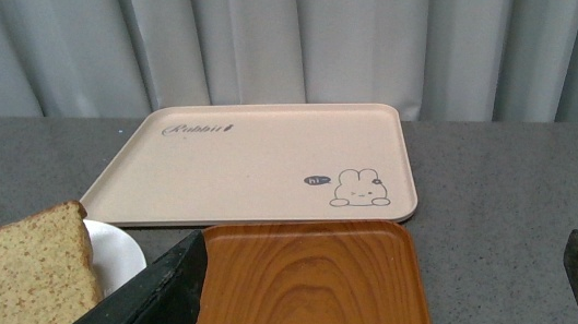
What's the along-axis gap between the gripper tips and the wood-grain tray at (x=315, y=312)? (Unit: metres)
Answer:
0.169 m
How far must the fingertips go to be at the plate at (x=118, y=258)? (Unit: metres)
Answer:
0.363 m
Does aligning the hand with the wood-grain tray at (x=315, y=312) involve moving right? True or false?
Answer:
False
Compute the up-down displacement of the wood-grain tray at (x=315, y=312) from the gripper's pointing axis in the gripper frame. (Unit: metres)
Answer:
Down by 0.237 m
